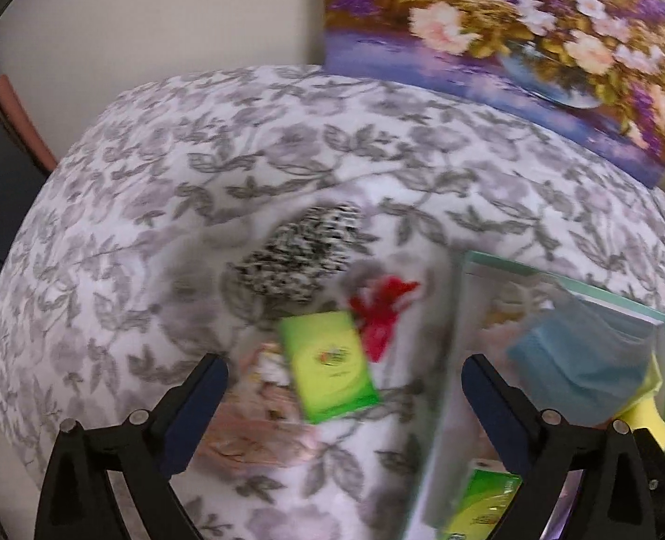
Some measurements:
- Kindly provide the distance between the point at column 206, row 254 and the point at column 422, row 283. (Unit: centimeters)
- 17.5 centimeters
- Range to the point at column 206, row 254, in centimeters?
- 22.5 centimeters
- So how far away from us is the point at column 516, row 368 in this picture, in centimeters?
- 13.2 centimeters
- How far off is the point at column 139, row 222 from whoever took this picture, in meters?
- 0.252 meters
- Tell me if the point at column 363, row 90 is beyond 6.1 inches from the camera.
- yep
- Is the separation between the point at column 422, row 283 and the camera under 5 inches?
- nope
